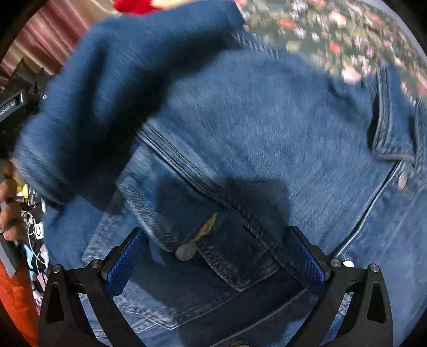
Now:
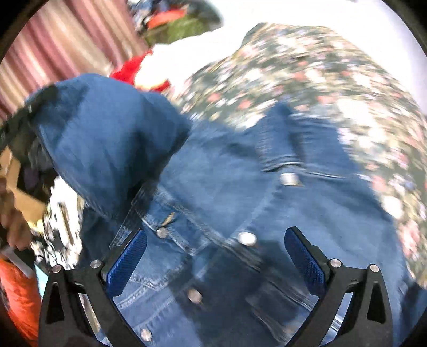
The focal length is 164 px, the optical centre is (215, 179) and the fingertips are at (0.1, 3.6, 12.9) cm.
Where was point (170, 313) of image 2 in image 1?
out of view
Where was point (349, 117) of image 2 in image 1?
out of view
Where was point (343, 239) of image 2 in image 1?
out of view
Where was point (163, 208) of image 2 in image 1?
[193, 199]
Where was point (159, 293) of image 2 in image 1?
[172, 331]
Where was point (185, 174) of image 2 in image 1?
[253, 130]
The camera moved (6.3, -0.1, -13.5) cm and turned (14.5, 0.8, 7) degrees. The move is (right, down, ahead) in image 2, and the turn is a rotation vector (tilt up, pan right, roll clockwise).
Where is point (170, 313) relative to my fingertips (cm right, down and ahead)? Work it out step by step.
In image 1: out of view, so can't triangulate
Estimated depth ≈ 16.4 cm
Right of the camera ≈ -6.1 cm
Down from the camera ≈ 18.5 cm
Offset = (right, down, depth) - fingertips = (-6.1, 18.5, 16.4) - (0.1, 3.6, 12.9) = (-6.2, 14.9, 3.5) cm
Would closing now pinch that exact spot? no
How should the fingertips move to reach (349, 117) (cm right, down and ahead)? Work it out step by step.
In image 1: out of view, so can't triangulate
Estimated depth ≈ 18.6 cm
Right of the camera ≈ 21.9 cm
Down from the camera ≈ -10.2 cm
Offset = (right, down, depth) - fingertips = (21.9, -10.2, 18.6) - (0.1, 3.6, 12.9) = (21.8, -13.8, 5.7) cm
Would closing now pinch that exact spot? no
